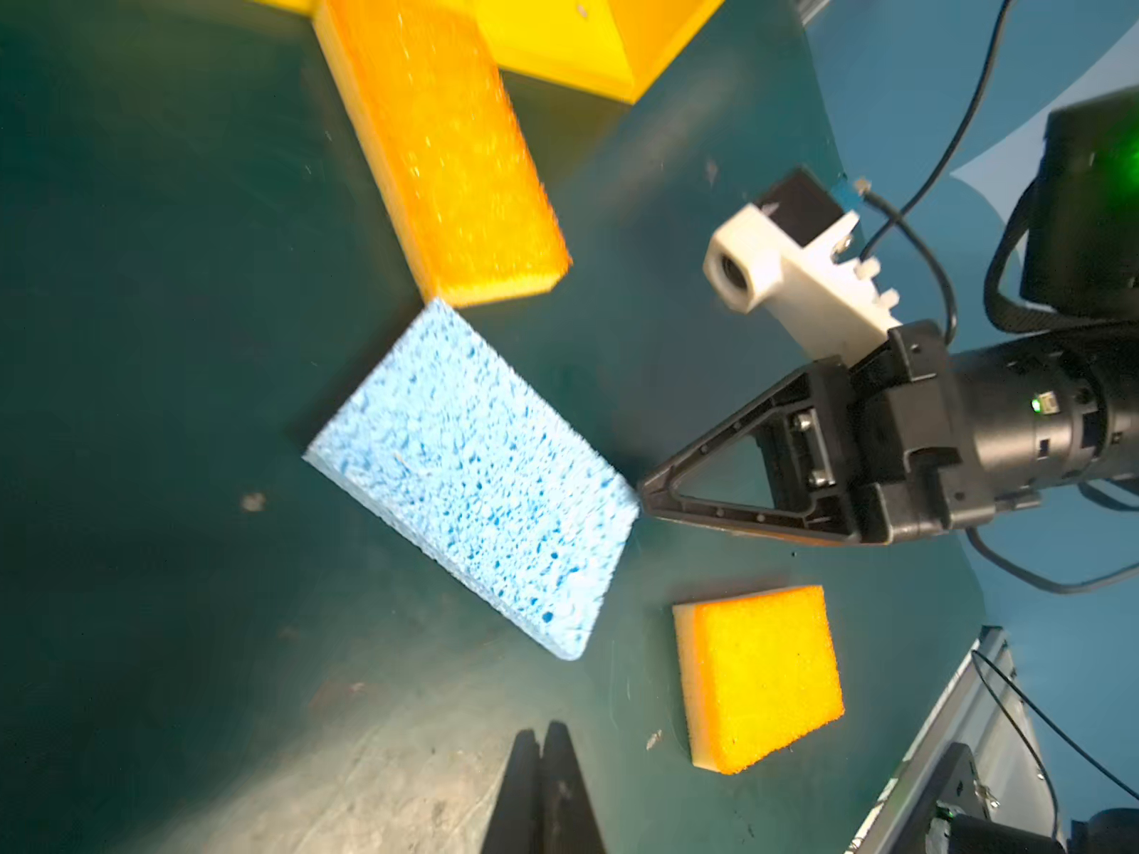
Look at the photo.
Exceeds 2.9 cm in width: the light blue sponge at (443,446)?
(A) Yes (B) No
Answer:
(A)
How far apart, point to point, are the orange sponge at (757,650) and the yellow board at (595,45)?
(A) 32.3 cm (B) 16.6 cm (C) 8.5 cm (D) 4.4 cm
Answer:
(A)
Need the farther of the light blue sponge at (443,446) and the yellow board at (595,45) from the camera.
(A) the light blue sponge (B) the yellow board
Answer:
(B)
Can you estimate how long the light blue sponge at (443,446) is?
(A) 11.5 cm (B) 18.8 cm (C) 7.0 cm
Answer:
(A)
